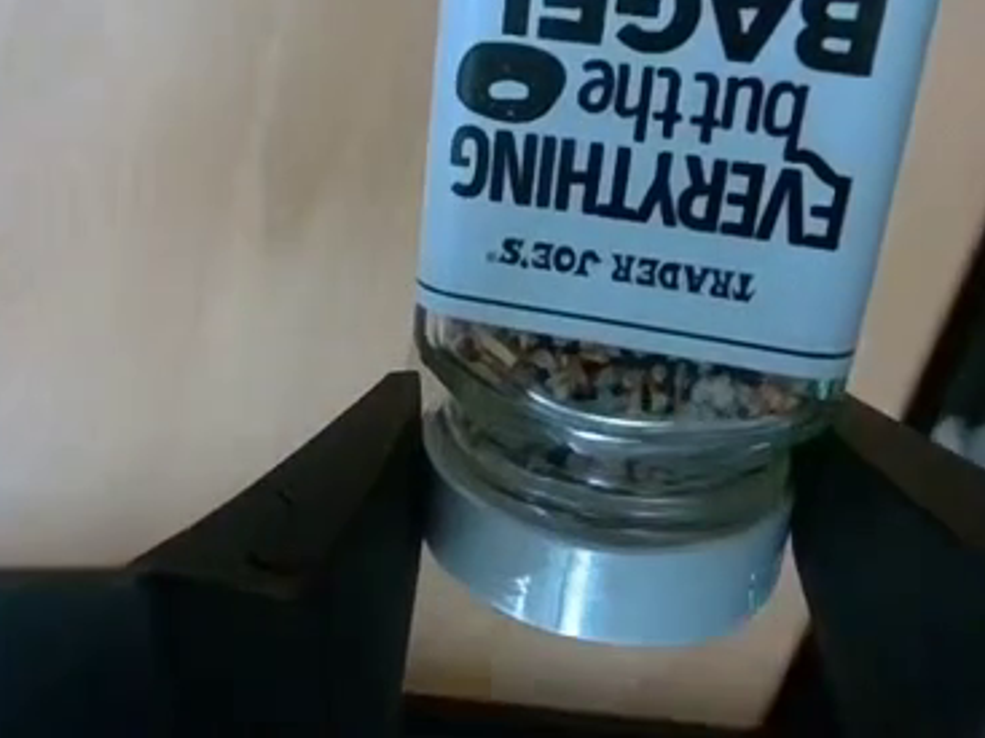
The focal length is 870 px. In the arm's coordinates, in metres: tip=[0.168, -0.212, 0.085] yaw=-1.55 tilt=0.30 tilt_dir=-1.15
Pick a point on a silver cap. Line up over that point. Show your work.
Silver cap: at (605, 578)
Where the gripper would land: (579, 420)
Gap right in the image ≈ -0.006 m, after correcting for the viewing angle (in raw pixels, the point is right of the landing spot)
Gap up in the image ≈ -0.006 m
Image right, in the arm's axes = (cos(yaw), sin(yaw)) = (cos(-1.55), sin(-1.55)) = (0.021, -1.000)
Image up, in the arm's axes = (-sin(yaw), cos(yaw)) = (1.000, 0.021)
Move = gap right · image right + gap up · image up = -0.006 · (0.021, -1.000) + (-0.006) · (1.000, 0.021) = (-0.006, 0.006) m
New position = tip + move = (0.168, -0.212) + (-0.006, 0.006) = (0.162, -0.206) m
Length of the move = √((-0.006)² + 0.006²) = 0.008 m
Lined up to begin with (within 0.02 m)? 0.008 < 0.02, so yes
